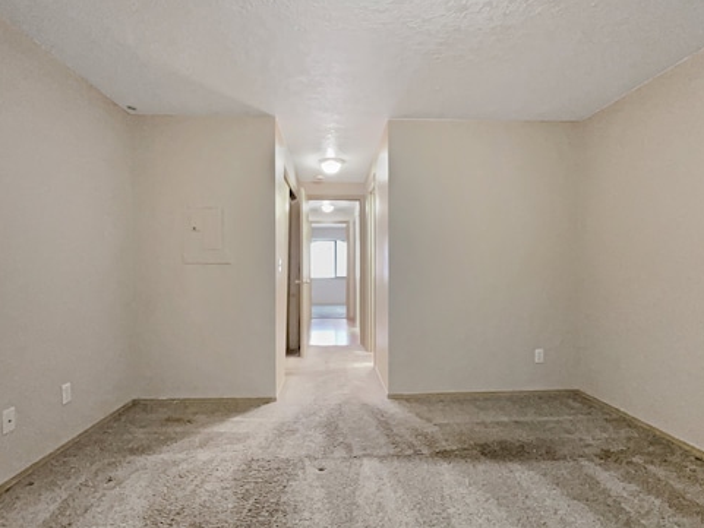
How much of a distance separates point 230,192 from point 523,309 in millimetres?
2664

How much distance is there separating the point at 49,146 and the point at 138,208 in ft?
3.14

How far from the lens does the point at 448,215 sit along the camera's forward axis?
3.38 metres

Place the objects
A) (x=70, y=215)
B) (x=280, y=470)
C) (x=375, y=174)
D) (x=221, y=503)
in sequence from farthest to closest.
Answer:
(x=375, y=174)
(x=70, y=215)
(x=280, y=470)
(x=221, y=503)

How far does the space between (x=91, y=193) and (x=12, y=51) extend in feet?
2.85

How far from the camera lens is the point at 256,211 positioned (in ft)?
10.7

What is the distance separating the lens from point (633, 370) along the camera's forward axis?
2811mm

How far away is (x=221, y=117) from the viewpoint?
10.7 ft

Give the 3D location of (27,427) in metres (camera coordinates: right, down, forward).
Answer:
(-1.73, 0.88, 2.02)

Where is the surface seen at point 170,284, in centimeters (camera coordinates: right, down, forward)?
(-149, 18, 321)

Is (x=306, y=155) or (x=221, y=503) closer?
(x=221, y=503)

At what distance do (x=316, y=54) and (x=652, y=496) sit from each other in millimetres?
2867

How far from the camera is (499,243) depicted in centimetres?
341

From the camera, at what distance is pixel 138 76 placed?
8.55 ft

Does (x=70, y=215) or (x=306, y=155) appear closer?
(x=70, y=215)

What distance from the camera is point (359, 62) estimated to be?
2424 mm

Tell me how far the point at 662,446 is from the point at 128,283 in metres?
3.88

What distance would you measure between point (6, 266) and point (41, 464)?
43.1 inches

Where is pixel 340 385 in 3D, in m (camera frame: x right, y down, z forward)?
(-0.11, 1.18, 3.71)

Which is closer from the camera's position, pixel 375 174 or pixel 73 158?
pixel 73 158

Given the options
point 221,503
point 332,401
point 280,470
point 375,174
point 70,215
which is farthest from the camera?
point 375,174

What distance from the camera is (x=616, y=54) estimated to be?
2.39 meters

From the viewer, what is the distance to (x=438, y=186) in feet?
11.1
